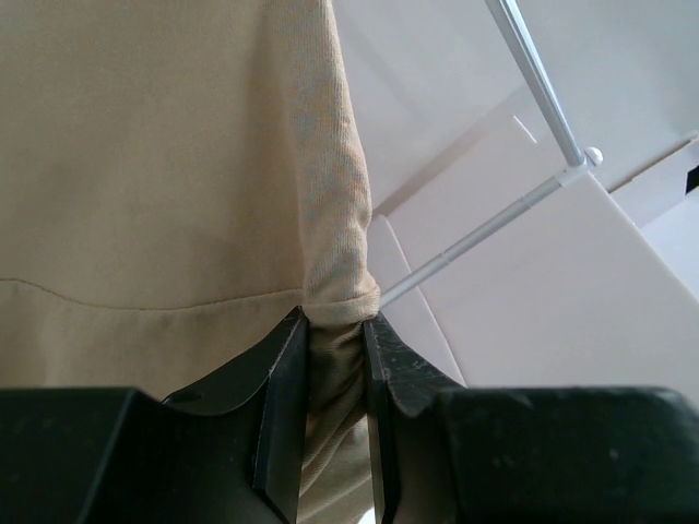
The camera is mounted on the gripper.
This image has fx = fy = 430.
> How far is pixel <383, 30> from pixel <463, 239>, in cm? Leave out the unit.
32.7
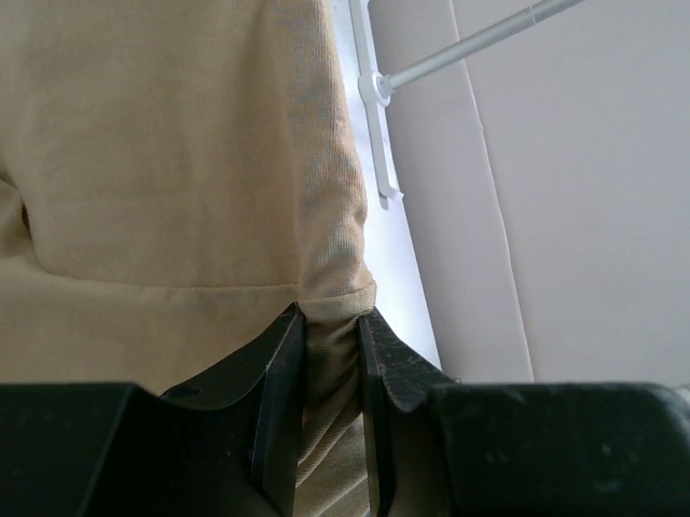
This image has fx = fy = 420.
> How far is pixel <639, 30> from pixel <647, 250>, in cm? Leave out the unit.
31.3
